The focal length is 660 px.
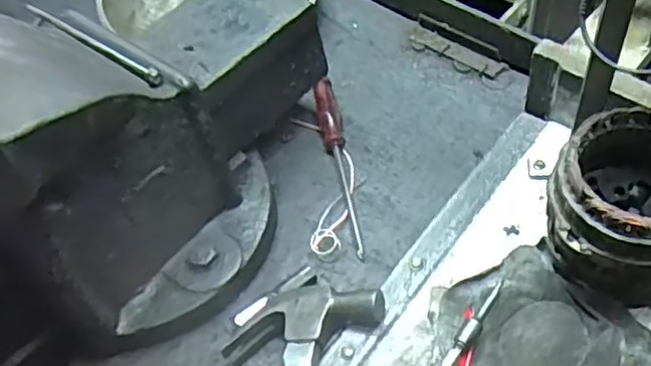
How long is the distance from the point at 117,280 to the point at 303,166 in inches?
9.06

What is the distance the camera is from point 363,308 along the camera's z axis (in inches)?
21.77

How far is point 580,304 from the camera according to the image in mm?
515

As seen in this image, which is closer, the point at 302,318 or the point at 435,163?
the point at 302,318

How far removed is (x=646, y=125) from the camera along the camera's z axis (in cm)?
50.6

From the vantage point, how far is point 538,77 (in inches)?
25.24

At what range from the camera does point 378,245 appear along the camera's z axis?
2.106 ft

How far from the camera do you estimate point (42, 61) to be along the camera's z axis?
48.8cm

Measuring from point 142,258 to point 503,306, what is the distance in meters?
0.30

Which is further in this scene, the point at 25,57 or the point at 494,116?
the point at 494,116

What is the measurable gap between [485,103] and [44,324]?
49.2 centimetres

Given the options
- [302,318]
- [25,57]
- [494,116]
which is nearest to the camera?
[25,57]

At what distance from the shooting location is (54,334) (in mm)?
576

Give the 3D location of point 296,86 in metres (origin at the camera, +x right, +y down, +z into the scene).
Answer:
(-0.026, -0.097, 0.685)

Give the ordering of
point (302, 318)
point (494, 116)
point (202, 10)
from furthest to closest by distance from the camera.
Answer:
point (494, 116), point (202, 10), point (302, 318)

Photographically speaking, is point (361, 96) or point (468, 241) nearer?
point (468, 241)

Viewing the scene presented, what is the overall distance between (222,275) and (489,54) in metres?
0.40

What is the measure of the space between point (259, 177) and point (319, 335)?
7.26 inches

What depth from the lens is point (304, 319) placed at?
0.56m

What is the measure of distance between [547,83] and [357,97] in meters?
0.23

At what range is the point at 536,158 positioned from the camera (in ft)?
2.07

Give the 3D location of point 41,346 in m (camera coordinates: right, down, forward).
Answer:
(-0.226, 0.133, 0.572)

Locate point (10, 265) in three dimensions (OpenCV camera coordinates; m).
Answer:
(-0.218, 0.059, 0.504)
